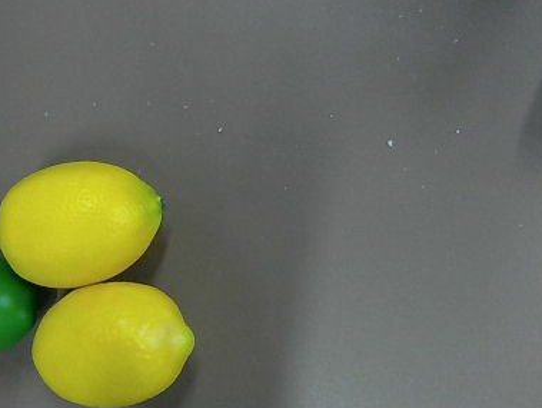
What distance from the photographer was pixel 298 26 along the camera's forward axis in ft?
1.244

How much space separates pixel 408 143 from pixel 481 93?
48mm

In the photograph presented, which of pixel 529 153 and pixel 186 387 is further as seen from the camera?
pixel 186 387

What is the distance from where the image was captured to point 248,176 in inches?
15.01

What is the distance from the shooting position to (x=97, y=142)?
39.4cm

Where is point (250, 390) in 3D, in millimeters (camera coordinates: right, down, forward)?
(-12, 107, 379)

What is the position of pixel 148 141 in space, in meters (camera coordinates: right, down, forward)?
(-0.072, -0.037, 0.390)

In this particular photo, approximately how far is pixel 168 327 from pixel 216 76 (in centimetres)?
14.6

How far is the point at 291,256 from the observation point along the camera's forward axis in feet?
1.236

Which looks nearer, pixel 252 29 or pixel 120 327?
pixel 120 327

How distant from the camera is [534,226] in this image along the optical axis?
359 mm

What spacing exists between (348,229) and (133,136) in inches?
5.39

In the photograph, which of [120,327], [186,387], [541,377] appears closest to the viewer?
[120,327]

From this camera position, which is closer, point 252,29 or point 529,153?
point 529,153

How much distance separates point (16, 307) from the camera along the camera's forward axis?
36.1cm

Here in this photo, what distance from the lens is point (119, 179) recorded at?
350 millimetres

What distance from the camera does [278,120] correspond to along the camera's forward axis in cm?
38.0

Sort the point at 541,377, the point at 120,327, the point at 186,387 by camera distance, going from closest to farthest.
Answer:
the point at 120,327
the point at 541,377
the point at 186,387

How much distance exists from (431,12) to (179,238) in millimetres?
191

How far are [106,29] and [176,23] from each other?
0.140 feet

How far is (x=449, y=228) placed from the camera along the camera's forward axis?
365 mm

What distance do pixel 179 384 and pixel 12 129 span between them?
183mm

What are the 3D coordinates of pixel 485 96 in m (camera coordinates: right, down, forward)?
(0.118, -0.059, 0.364)
